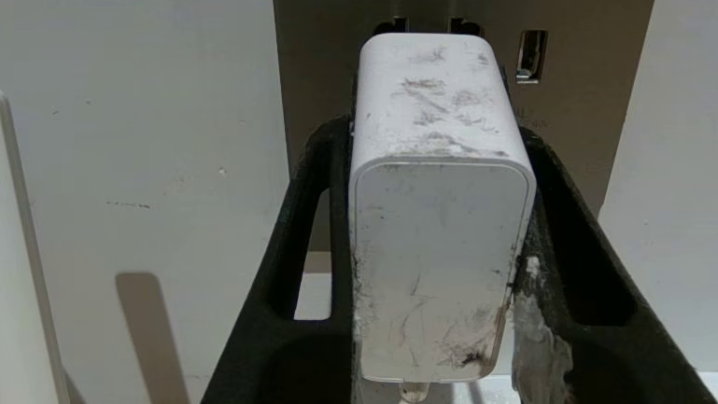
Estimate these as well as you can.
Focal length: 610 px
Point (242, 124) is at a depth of 160 millimeters.
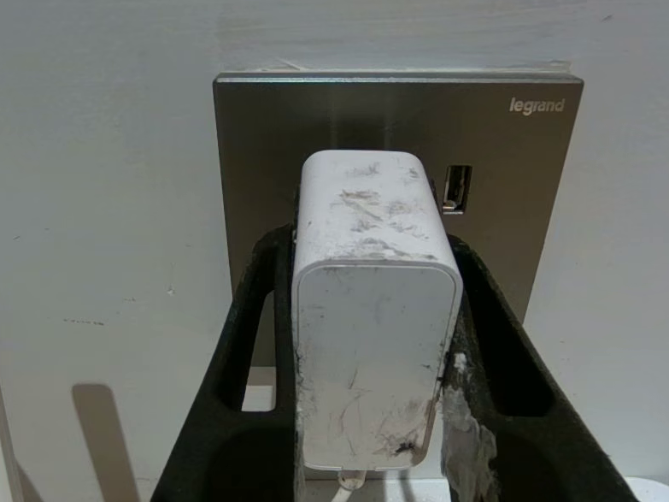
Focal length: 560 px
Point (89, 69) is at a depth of 132 millimeters.
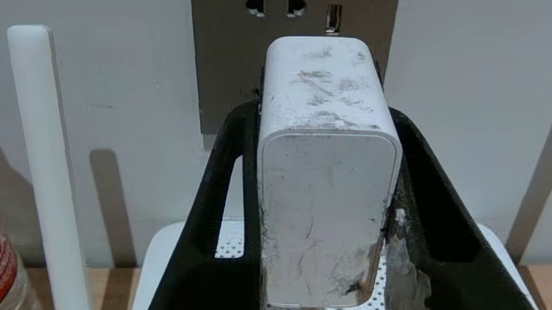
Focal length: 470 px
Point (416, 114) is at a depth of 233 millimeters.
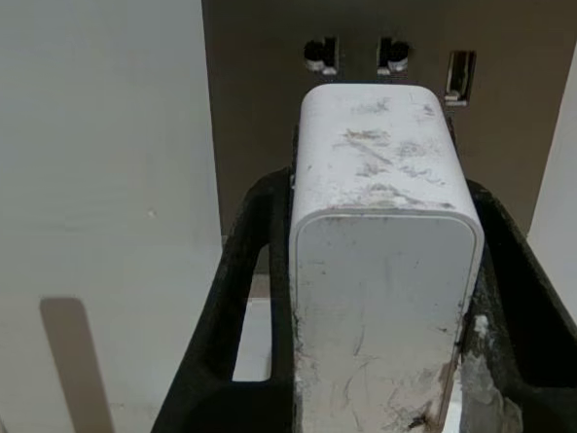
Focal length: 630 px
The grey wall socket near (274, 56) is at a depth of 143 millimeters.
